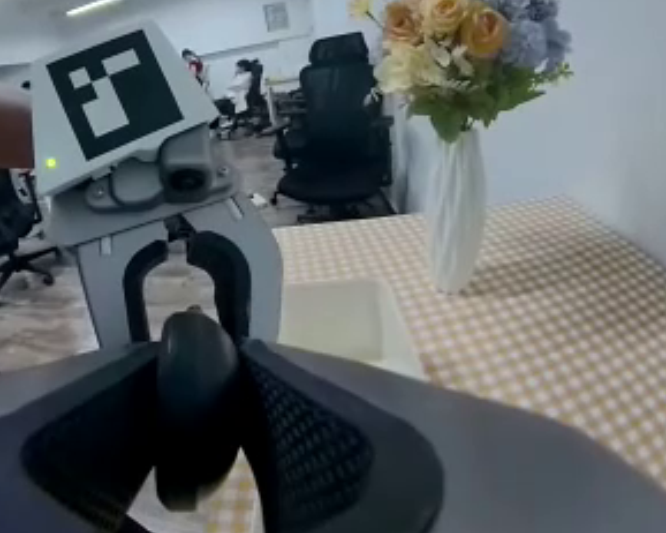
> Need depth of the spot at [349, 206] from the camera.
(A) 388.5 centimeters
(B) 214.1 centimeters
(B) 214.1 centimeters
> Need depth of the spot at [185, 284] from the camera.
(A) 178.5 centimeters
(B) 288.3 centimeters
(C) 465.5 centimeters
(A) 178.5 centimeters
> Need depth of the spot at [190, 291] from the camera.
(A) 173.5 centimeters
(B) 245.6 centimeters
(A) 173.5 centimeters
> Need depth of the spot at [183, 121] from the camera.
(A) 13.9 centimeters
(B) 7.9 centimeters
(A) 13.9 centimeters
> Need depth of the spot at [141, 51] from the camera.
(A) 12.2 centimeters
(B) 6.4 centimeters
(A) 12.2 centimeters
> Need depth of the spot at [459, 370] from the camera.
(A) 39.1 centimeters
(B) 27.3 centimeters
(A) 39.1 centimeters
